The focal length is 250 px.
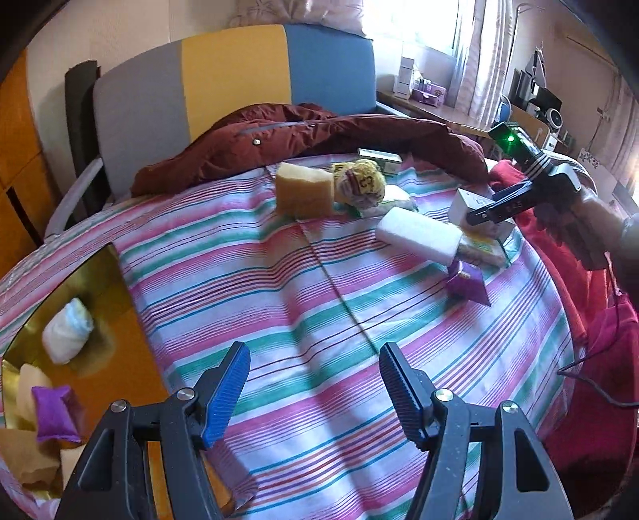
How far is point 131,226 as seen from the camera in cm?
29.2

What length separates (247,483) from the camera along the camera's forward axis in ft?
0.42

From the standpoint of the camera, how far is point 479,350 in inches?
7.83

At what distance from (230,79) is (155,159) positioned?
15.59 inches

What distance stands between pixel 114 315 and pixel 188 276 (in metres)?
0.10

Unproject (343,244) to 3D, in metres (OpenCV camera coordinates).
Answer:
(0.033, -0.039, 0.277)

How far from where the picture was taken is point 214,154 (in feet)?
1.02

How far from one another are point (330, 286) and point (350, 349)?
66mm

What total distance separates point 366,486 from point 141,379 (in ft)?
0.69

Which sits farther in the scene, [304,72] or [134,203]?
[304,72]

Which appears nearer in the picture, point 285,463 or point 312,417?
point 285,463

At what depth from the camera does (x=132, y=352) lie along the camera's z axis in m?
0.18

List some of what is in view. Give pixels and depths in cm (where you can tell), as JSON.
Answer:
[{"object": "striped cloth", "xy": [280, 288], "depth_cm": 24.8}, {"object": "purple beanbag", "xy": [54, 412]}, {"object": "gold tray", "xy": [120, 328], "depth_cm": 19.7}]

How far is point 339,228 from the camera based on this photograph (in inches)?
11.57

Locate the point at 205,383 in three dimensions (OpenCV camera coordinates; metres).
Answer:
(-0.042, 0.040, 0.083)

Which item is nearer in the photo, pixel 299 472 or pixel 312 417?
pixel 299 472

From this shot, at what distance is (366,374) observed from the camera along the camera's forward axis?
0.18 metres

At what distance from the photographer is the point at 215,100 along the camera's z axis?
0.64 meters
